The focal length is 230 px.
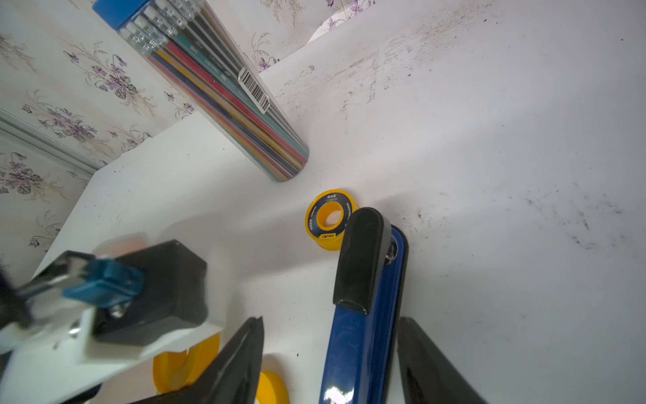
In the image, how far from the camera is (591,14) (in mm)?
220

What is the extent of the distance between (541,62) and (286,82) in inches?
14.24

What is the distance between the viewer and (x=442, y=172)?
210 mm

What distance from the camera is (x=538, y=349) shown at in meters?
0.134

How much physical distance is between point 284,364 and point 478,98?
29.9cm

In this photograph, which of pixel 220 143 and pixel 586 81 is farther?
pixel 220 143

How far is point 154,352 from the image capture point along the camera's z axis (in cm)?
9.9

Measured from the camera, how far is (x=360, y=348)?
0.133 meters

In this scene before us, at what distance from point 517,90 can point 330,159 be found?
19.5cm

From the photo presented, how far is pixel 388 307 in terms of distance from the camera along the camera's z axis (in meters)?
0.168

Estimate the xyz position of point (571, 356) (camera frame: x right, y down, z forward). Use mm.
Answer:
(139, 82, 127)

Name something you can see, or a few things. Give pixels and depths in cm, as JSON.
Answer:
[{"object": "black-yellow roll", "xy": [328, 217], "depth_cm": 22.9}, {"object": "blue-and-black stapler", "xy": [367, 315], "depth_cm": 13.5}]

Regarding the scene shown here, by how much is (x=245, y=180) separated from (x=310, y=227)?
16.4cm

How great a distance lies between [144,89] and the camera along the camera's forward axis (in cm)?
56.3

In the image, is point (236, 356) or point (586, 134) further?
point (586, 134)

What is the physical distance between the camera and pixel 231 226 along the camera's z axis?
0.304m

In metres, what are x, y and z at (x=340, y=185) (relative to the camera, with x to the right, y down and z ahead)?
(0.017, -0.016, 0.255)
